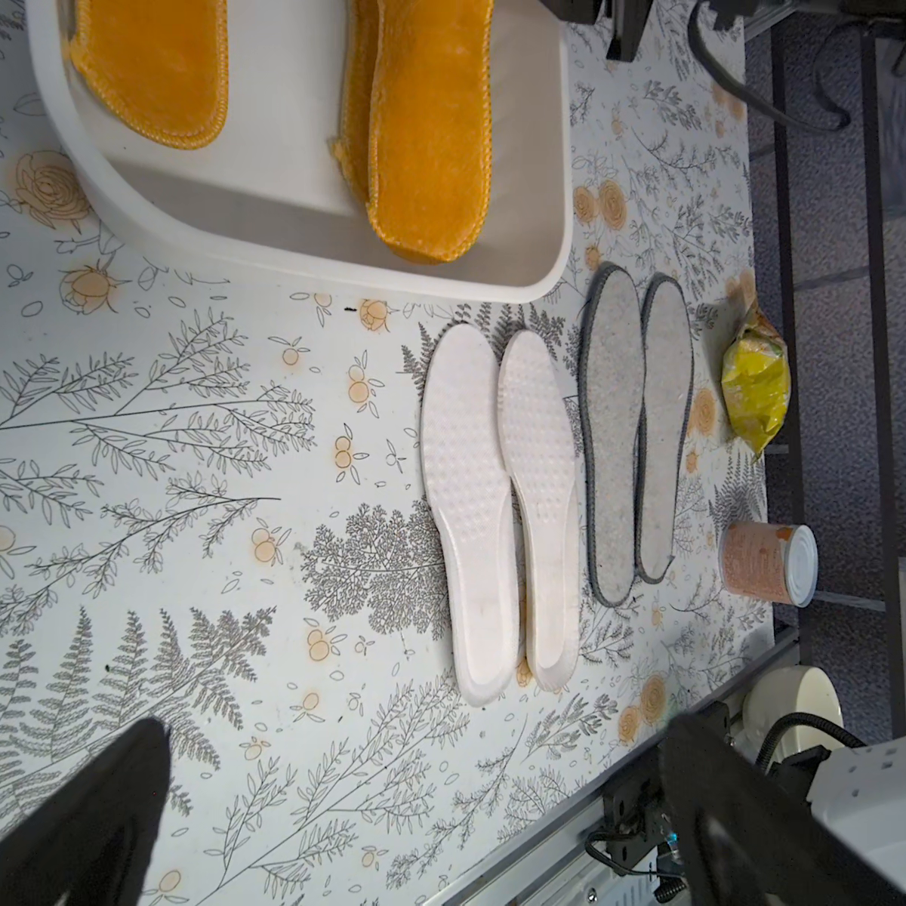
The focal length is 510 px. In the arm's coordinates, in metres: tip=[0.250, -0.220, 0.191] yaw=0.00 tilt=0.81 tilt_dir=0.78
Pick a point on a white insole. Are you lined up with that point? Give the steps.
White insole: at (534, 432)
Where the gripper would land if lowered vertically: (185, 591)
Offset right in the picture: about 0.226 m
Offset up in the picture: about 0.080 m
Picture right, in the arm's axes = (cos(yaw), sin(yaw)) = (cos(0.00), sin(0.00)) = (1.000, 0.000)
Picture up, in the arm's axes = (-sin(yaw), cos(yaw)) = (0.000, 1.000)
Move = offset right * picture right + offset up * picture up = 0.226 * (1.000, 0.000) + 0.080 * (0.000, 1.000) = (0.226, 0.080) m
New position = tip + move = (0.250, -0.220) + (0.226, 0.080) = (0.476, -0.140) m
Length of the move = sqrt(0.226^2 + 0.080^2) = 0.240 m
Lined up (within 0.02 m)? 0.240 >= 0.02, so no
